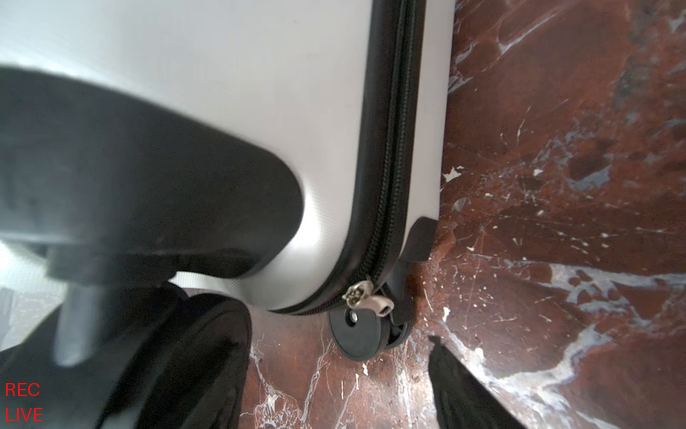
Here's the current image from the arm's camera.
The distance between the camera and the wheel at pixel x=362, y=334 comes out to 17.5 cm.
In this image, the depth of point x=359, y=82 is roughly 9.8 cm.
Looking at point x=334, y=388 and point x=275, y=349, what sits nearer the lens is point x=334, y=388.
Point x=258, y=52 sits 7.0 cm from the camera.
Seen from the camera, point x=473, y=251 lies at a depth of 17.6 cm.
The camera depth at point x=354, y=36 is 9.5 cm.
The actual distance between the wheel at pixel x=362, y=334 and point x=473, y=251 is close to 9.9 cm.
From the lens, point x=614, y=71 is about 14.0 cm away.
